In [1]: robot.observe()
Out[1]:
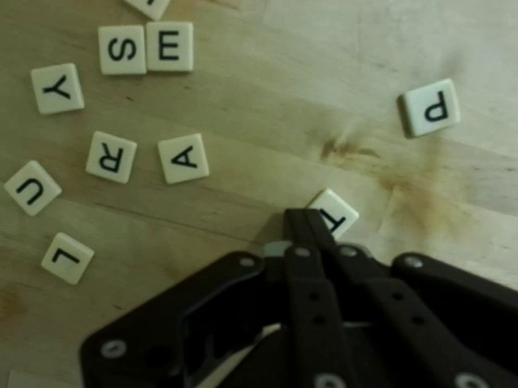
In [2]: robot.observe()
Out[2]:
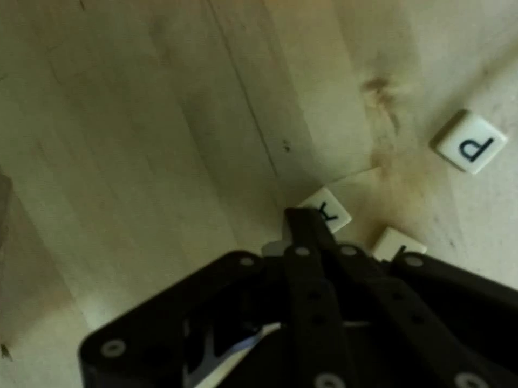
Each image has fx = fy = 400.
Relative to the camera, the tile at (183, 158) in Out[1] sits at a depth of 6.6 in.
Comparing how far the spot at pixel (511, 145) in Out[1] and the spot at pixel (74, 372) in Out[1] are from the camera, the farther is the spot at pixel (511, 145) in Out[1].
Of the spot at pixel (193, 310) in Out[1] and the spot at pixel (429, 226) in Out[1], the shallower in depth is the spot at pixel (193, 310) in Out[1].
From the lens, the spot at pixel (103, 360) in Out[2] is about 3.1 in away.
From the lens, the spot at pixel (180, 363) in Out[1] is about 3.4 in away.
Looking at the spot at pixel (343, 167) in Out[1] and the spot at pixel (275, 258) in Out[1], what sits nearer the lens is the spot at pixel (275, 258) in Out[1].
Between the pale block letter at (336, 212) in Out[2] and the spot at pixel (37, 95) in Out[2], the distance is 5.5 in.
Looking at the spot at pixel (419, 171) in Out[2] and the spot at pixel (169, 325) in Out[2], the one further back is the spot at pixel (419, 171) in Out[2].
